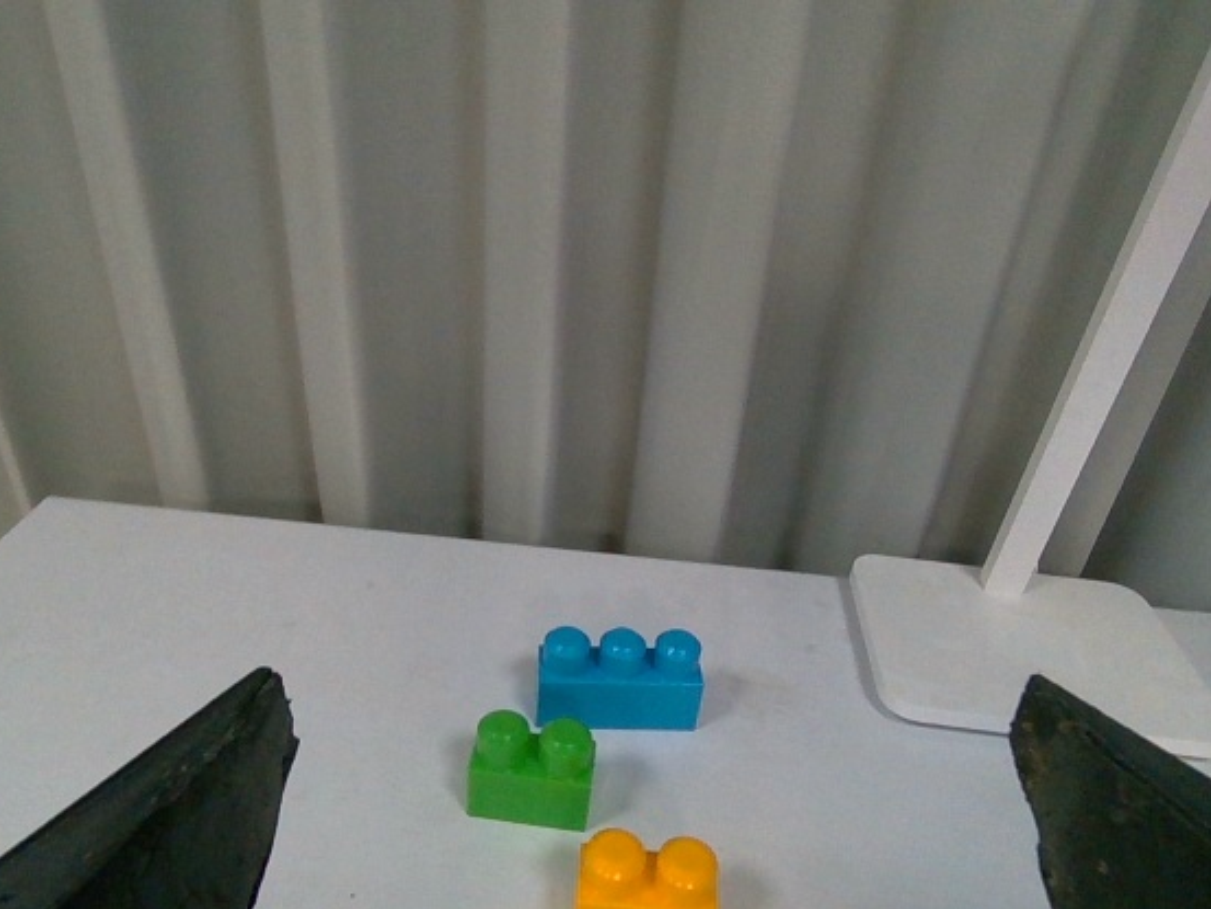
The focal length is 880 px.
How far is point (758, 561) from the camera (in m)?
0.755
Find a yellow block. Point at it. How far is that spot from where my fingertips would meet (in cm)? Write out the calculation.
Where the fingertips would meet: pixel (649, 696), depth ~ 10.2 cm
Yellow block: pixel (647, 903), depth ~ 38.1 cm
Ahead = object depth - fingertip depth = 38.1 - 10.2 = 27.9 cm
Right of the fingertips ~ 2.7 cm
Down from the fingertips ~ 14.1 cm
Straight-line distance = sqrt(ahead**2 + right**2 + down**2) = sqrt(27.9**2 + 2.7**2 + 14.1**2) = 31.4 cm
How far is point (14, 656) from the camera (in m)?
0.546
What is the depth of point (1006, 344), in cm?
62.6
